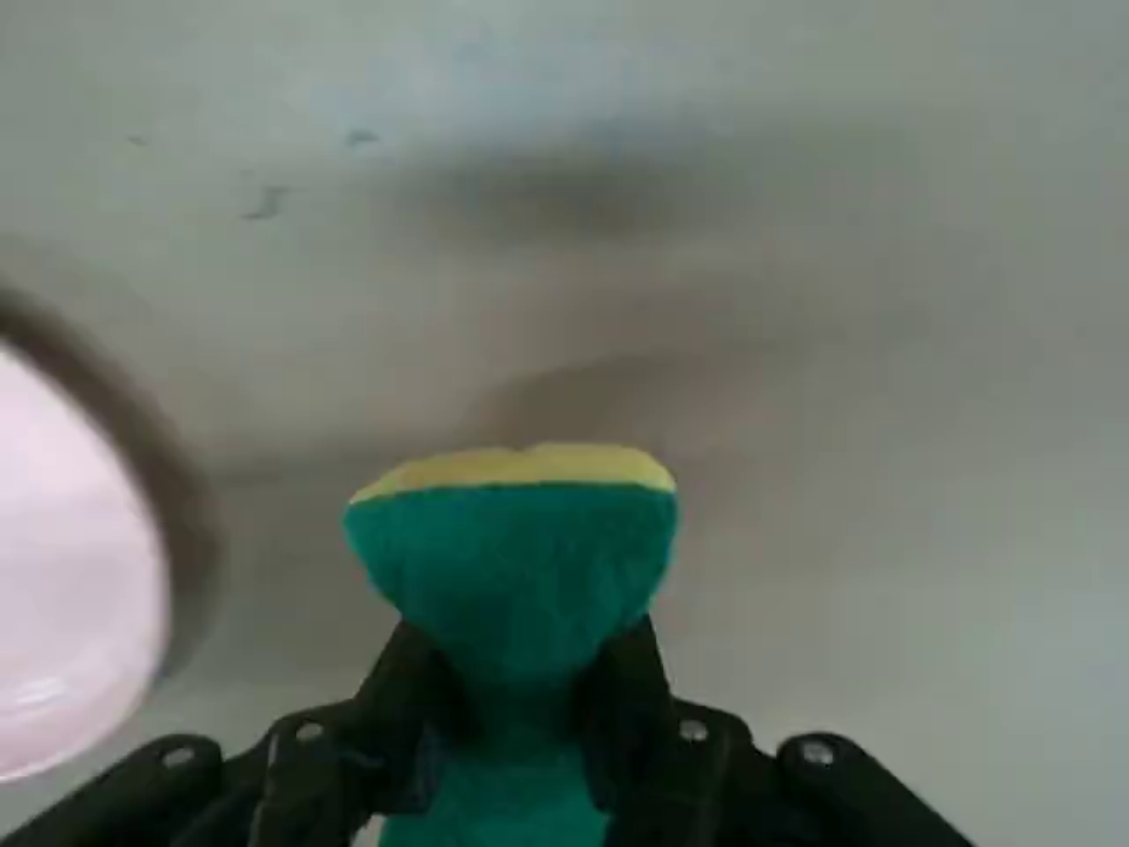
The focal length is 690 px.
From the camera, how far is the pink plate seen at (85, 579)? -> 24.0cm.
